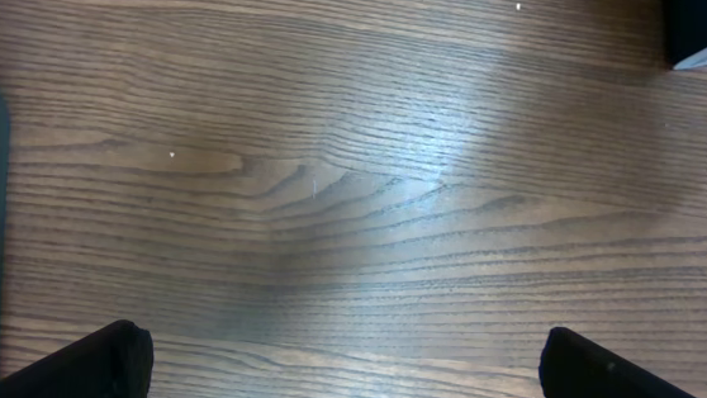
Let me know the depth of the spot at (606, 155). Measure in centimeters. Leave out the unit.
27.8
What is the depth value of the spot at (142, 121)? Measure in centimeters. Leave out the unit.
25.3
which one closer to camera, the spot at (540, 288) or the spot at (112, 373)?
spot at (112, 373)
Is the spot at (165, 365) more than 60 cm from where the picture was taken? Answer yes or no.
No
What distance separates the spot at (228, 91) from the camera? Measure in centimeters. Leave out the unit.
25.5
